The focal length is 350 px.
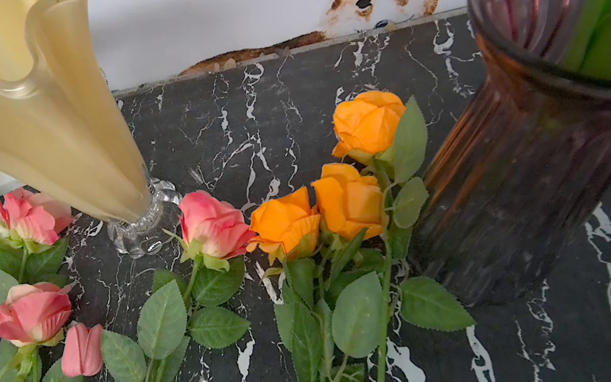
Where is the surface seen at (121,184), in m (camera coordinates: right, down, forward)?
(-0.162, -0.005, 0.287)

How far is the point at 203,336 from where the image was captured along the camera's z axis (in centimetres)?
29.7

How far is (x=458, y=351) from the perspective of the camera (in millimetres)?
289

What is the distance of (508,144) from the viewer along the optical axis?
0.608ft

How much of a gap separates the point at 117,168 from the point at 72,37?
4.01 inches

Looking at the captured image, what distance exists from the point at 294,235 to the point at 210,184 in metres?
0.141

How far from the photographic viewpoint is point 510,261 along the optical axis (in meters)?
0.243

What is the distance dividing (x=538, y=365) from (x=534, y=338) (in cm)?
1.7

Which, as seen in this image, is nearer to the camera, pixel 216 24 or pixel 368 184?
pixel 368 184

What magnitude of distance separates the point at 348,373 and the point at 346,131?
0.199 m

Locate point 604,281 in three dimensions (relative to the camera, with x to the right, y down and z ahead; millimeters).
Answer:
(213, 64, 306)

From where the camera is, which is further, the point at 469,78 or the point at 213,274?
the point at 469,78

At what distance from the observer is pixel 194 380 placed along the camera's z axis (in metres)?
0.293

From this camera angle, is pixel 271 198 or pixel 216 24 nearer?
pixel 271 198

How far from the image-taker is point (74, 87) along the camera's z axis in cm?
20.4

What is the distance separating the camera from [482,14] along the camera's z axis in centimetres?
14.9

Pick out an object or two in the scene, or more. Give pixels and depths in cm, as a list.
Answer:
- purple vase (536, 169): 18.6 cm

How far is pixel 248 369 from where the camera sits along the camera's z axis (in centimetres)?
29.4
